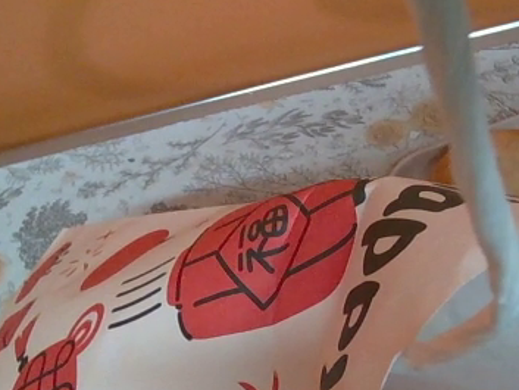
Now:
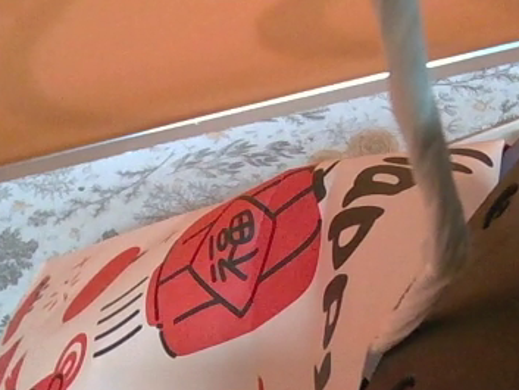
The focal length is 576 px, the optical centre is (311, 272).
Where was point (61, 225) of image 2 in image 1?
[110, 197]
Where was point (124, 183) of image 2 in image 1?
[174, 154]
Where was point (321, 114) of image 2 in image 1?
[381, 81]
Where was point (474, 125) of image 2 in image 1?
out of view
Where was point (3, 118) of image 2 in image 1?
[56, 88]
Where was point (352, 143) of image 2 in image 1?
[414, 112]
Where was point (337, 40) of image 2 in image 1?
[401, 1]
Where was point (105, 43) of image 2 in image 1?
[156, 8]
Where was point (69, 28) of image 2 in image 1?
out of view
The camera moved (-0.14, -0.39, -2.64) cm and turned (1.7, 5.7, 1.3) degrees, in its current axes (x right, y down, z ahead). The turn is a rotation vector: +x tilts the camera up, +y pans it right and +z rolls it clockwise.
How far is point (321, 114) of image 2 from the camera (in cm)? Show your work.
Match in image 1: (381, 81)
Lens distortion: small
Corrected for the turn = (381, 81) rotated by (-1.7, -5.7, -1.3) degrees = (319, 100)
Shift in y = 100 - 114 = -14 px
Pixels from centre = 100 - 272 = -172 px
Depth = (focal length * move down - pixels from centre * move ahead) / shift = (576 * (-0.39) - (-172) * (-2.64)) / (-14) = (-224.64 - 454.08) / (-14) = -678.72 / (-14) = 48.5 cm
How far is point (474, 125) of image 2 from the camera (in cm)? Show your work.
Match in image 1: out of view, so can't triangulate
Estimated depth ≈ 45.6 cm
